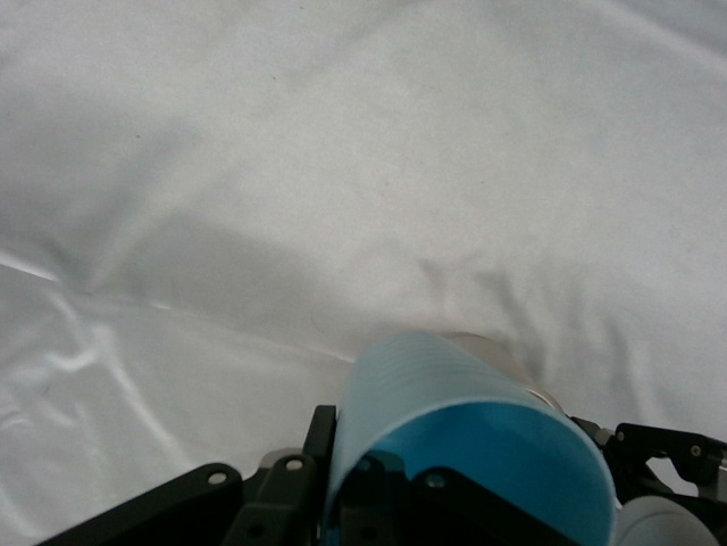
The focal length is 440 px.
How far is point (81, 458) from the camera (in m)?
0.361
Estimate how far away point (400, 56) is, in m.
0.296
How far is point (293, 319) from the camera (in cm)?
33.8
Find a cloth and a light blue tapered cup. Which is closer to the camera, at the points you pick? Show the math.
Cloth: pixel (251, 190), depth: about 31.4 cm
Light blue tapered cup: pixel (425, 403), depth: about 12.3 cm
Comparison: 12.3 < 31.4
Answer: light blue tapered cup
